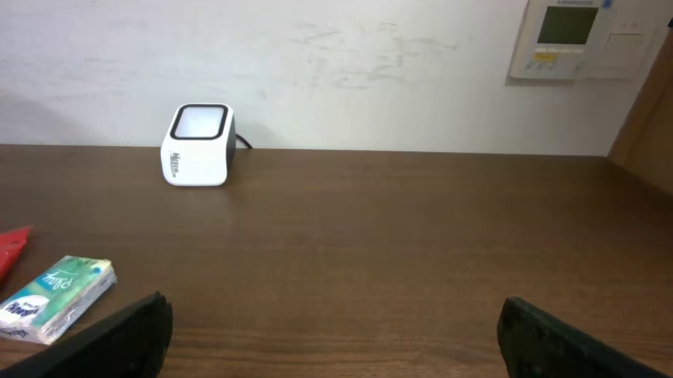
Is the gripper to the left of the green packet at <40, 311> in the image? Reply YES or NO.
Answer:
NO
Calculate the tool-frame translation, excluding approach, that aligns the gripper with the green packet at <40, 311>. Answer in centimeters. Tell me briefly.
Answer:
You'd move 22.6cm left and 12.4cm down.
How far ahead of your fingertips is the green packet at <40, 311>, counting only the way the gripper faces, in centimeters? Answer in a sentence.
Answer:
For the fingertips to be even with the green packet at <40, 311>, the arm must advance 12.4cm.
